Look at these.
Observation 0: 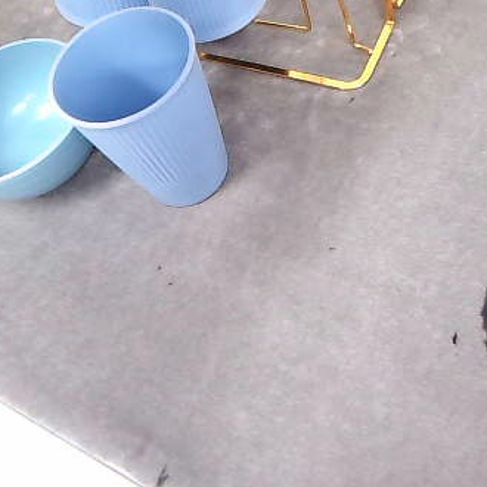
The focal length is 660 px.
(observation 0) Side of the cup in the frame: left.
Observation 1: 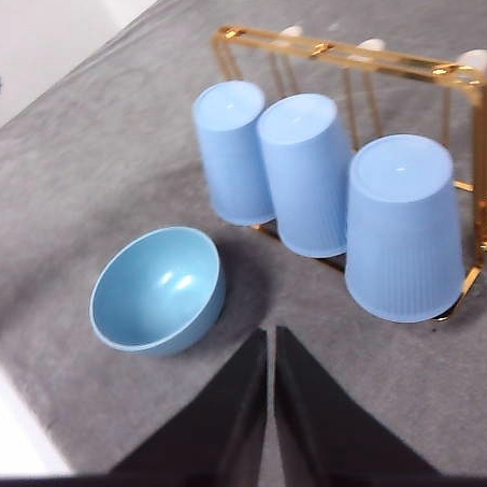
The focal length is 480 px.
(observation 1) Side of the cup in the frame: right.
